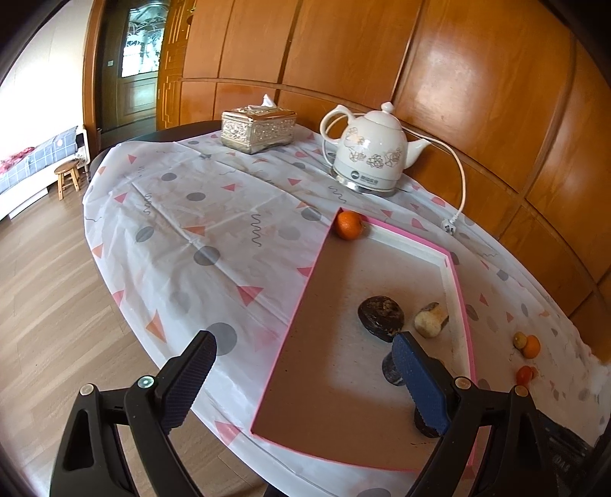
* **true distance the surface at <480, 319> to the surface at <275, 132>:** 22.4 inches
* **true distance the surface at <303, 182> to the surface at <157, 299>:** 12.7 inches
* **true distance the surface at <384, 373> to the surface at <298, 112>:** 28.0 inches
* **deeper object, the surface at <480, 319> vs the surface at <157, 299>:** the surface at <480, 319>
